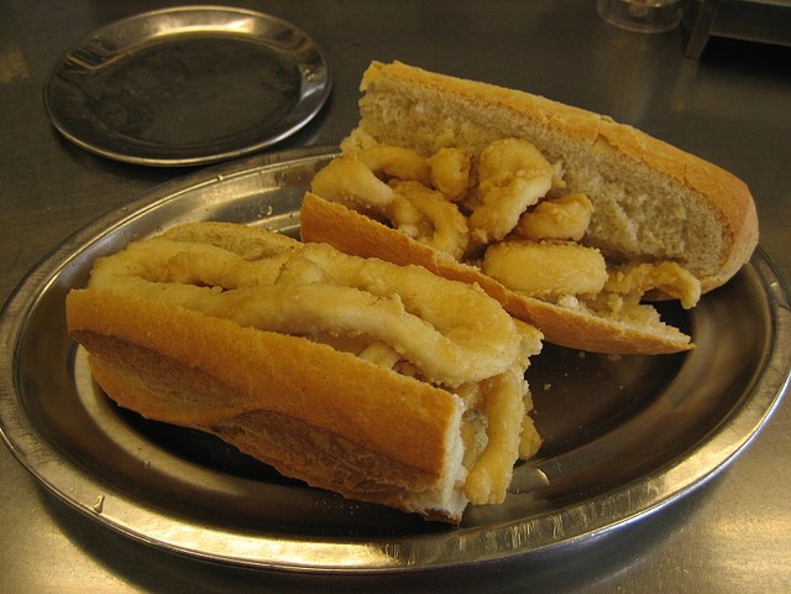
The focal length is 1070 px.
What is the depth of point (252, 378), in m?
0.268
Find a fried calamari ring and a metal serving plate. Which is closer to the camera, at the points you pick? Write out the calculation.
Fried calamari ring: at (324, 301), depth: about 26.6 cm
Metal serving plate: at (188, 86), depth: about 48.9 cm
Comparison: 26.6 < 48.9
Closer to the camera: fried calamari ring
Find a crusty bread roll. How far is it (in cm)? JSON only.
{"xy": [315, 364], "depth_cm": 26.3}
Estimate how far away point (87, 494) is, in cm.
27.7
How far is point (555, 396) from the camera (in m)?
0.324
